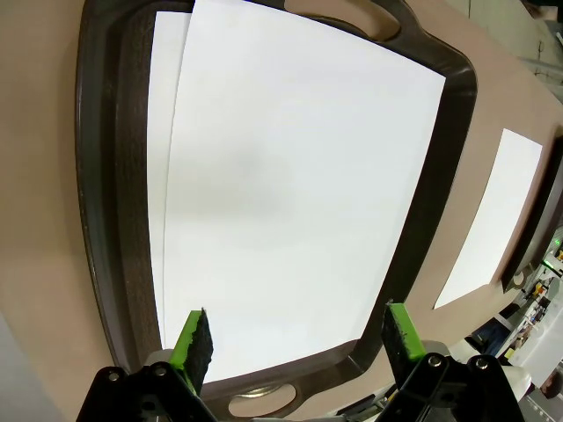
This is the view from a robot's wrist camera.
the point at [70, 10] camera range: 104mm
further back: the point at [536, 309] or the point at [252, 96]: the point at [536, 309]
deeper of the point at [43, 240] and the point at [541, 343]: the point at [541, 343]
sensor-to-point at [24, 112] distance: 116mm
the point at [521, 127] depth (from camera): 358mm
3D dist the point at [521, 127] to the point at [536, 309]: 2646mm
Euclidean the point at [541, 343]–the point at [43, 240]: 2951mm
